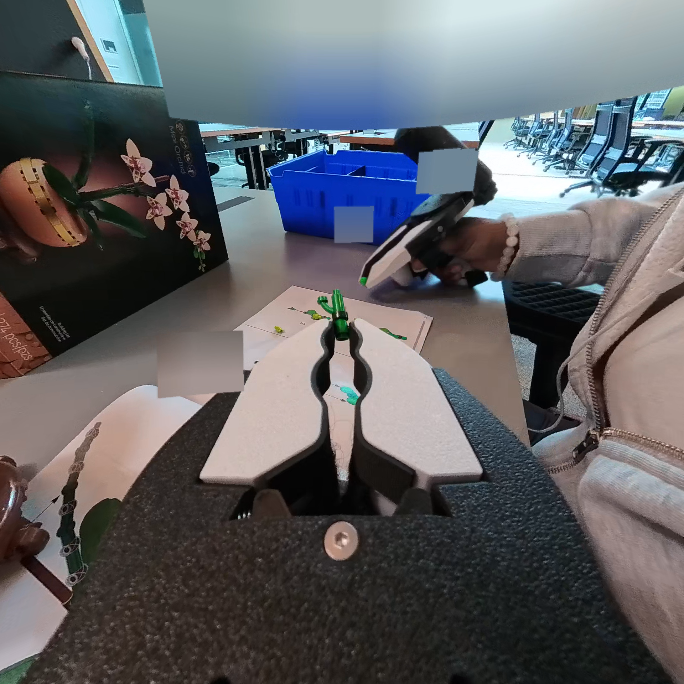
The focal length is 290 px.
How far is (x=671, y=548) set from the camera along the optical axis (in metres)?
0.123

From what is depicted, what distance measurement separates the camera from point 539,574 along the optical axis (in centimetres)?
4.5

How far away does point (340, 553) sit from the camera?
54mm

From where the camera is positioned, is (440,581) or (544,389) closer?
(440,581)

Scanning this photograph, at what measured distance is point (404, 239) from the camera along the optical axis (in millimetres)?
306

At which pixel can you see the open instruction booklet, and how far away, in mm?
[402, 322], 299 mm

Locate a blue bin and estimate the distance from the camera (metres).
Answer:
(344,192), 0.434 metres

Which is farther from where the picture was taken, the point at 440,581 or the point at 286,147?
the point at 286,147

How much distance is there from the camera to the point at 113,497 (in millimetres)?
157

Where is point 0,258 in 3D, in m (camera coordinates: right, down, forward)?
(-0.244, -0.059, 0.205)

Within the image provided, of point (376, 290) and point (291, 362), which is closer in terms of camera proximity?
point (291, 362)

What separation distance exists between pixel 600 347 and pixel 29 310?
42.8cm

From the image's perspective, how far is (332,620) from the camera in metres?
0.041

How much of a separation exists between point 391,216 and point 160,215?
30.2cm

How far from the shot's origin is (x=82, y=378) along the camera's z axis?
23.2 centimetres

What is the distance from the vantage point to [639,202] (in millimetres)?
270

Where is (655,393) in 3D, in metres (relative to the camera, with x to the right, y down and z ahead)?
(0.151, 0.025, 0.138)

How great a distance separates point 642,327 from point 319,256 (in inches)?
14.49

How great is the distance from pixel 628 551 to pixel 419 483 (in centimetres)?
15.2

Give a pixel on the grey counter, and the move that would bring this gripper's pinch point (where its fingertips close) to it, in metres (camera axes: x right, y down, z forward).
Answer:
(259,259), offset (-0.124, -0.115, 0.284)
